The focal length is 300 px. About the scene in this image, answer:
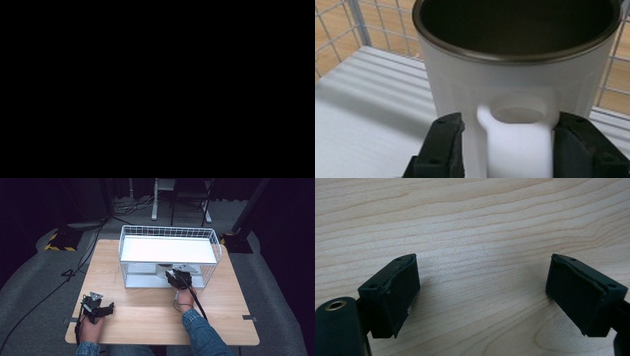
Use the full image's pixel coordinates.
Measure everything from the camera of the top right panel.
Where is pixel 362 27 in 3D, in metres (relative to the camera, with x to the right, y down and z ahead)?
(-0.108, -0.061, 0.309)

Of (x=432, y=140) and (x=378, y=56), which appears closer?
(x=432, y=140)

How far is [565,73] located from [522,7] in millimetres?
76

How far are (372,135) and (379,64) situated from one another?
8.7 cm

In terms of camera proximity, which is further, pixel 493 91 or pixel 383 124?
pixel 383 124

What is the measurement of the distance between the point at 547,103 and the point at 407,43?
231 millimetres

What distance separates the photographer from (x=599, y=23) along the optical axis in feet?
0.46

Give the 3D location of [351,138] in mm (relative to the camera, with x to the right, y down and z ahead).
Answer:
(-86, 36, 217)

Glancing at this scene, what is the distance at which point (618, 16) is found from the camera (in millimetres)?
120

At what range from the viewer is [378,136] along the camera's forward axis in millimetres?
216

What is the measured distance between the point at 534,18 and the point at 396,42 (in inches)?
7.99

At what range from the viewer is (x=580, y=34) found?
0.16 m

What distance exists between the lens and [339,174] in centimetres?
19.4

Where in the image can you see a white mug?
(516,59)

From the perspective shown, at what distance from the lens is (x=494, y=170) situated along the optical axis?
3.25 inches

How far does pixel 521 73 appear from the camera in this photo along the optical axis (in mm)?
108

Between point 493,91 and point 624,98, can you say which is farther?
point 624,98

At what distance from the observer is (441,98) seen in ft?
0.39
